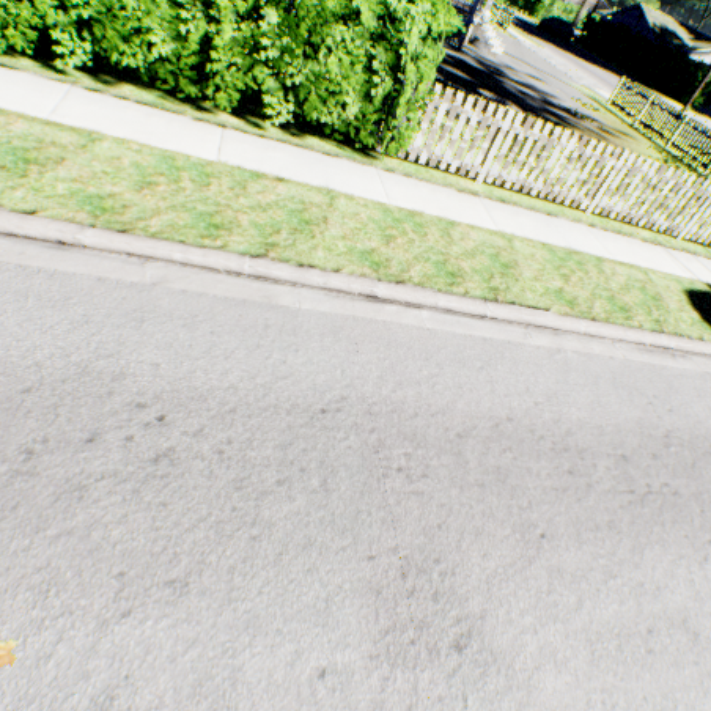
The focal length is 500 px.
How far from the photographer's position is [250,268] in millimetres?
4824

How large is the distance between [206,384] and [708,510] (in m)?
4.47

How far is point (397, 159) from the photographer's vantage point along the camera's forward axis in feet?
27.9

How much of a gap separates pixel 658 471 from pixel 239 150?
6081mm

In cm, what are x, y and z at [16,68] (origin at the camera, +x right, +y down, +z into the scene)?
(-405, -346, 633)

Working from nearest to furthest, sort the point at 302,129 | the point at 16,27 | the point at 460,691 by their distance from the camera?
1. the point at 460,691
2. the point at 16,27
3. the point at 302,129

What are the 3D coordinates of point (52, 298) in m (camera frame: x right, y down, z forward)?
(-2.26, -0.43, 3.95)

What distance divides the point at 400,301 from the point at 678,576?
11.2ft

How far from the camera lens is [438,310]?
5.46 m

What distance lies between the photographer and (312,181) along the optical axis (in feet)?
21.6

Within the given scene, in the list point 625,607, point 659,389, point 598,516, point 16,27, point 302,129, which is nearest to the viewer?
point 625,607

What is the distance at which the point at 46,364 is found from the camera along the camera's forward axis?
3.50 m

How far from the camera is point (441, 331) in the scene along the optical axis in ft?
17.0

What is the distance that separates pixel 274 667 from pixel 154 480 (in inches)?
49.5

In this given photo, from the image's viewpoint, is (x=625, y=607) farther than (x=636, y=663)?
Yes

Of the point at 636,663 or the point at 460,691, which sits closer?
the point at 460,691

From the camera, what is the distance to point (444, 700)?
104 inches

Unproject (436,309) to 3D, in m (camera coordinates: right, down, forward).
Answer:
(0.90, -0.51, 5.46)

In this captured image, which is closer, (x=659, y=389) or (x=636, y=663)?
(x=636, y=663)

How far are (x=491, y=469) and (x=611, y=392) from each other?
7.29 feet

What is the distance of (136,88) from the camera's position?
726cm

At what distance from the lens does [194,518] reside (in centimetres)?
300

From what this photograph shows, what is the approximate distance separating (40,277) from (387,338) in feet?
9.43
